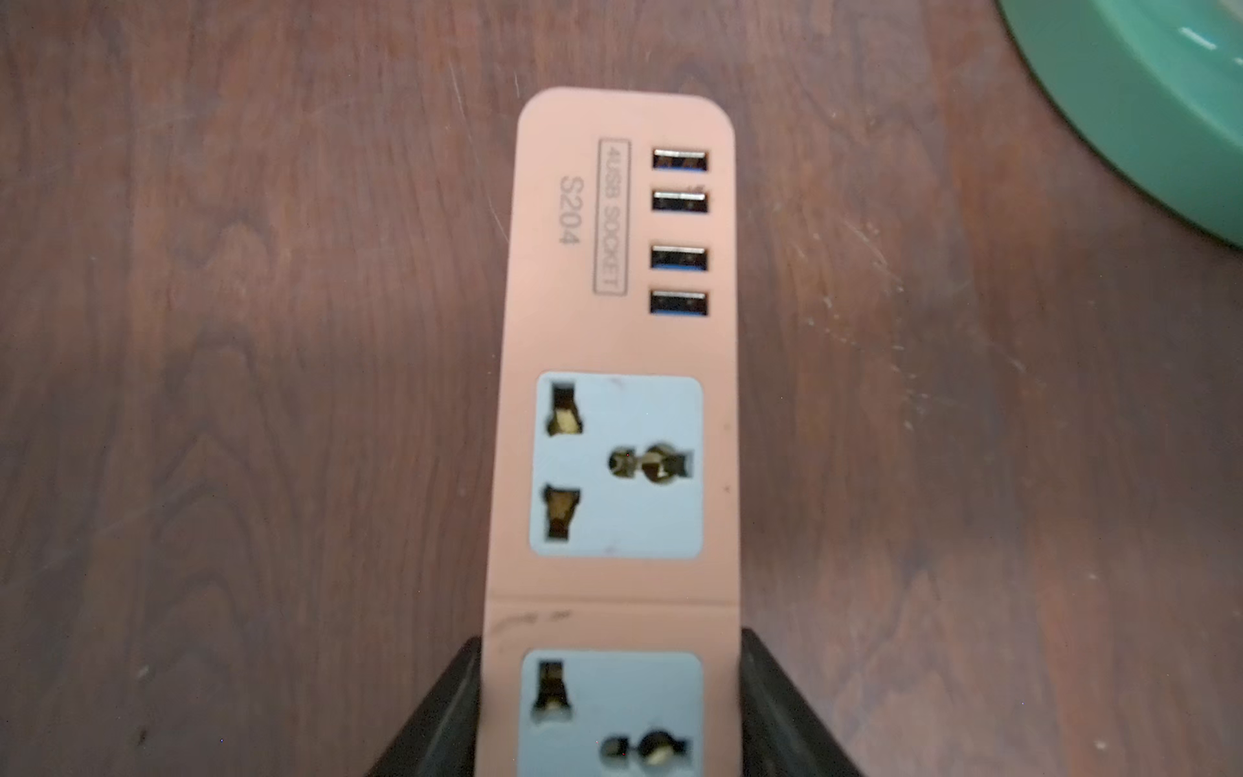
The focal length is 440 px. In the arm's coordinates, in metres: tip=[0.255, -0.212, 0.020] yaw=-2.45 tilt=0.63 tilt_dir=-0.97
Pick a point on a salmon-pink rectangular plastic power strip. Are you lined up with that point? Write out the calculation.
Salmon-pink rectangular plastic power strip: pixel (615, 322)
Spot straight below the gripper: (614, 642)
Gap right in the picture ≈ -0.001 m
Gap up in the picture ≈ 0.060 m
Picture right, in the arm's axes = (cos(yaw), sin(yaw)) = (cos(-2.45), sin(-2.45)) = (-0.770, -0.638)
Picture up, in the arm's axes = (-sin(yaw), cos(yaw)) = (0.638, -0.770)
Move = gap right × picture right + gap up × picture up = -0.001 × (-0.770, -0.638) + 0.060 × (0.638, -0.770) = (0.039, -0.046) m
Target = tip + move = (0.255, -0.212) + (0.039, -0.046) = (0.294, -0.258) m
Distance to move = √(0.039² + (-0.046)²) = 0.060 m
Lined up (within 0.02 m)? 0.060 ≥ 0.02, so no
